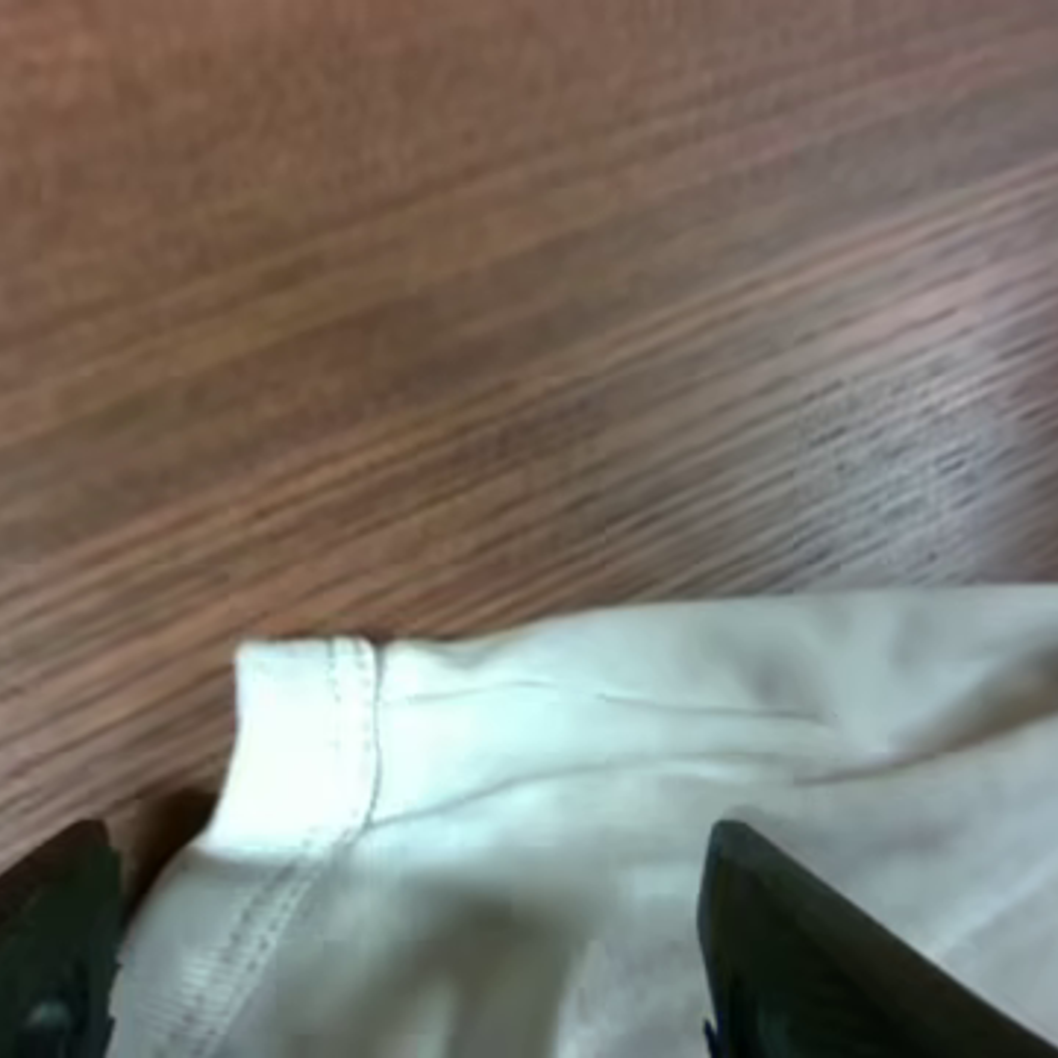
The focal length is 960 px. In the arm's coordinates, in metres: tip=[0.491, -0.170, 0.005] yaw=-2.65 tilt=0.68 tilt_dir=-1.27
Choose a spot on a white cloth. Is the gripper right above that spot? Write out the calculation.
White cloth: at (1047, 762)
Spot straight below the gripper: (393, 853)
Offset right in the picture ≈ 0.088 m
Offset up in the picture ≈ 0.011 m
Picture right, in the arm's axes = (cos(yaw), sin(yaw)) = (cos(-2.65), sin(-2.65)) = (-0.882, -0.472)
Picture up, in the arm's axes = (-sin(yaw), cos(yaw)) = (0.472, -0.882)
Move = offset right · picture right + offset up · picture up = 0.088 · (-0.882, -0.472) + 0.011 · (0.472, -0.882) = (-0.072, -0.051) m
Target = tip + move = (0.491, -0.170) + (-0.072, -0.051) = (0.419, -0.221) m
Length of the move = √((-0.072)² + (-0.051)²) = 0.088 m
Lined up (within 0.02 m)? 0.088 ≥ 0.02, so no
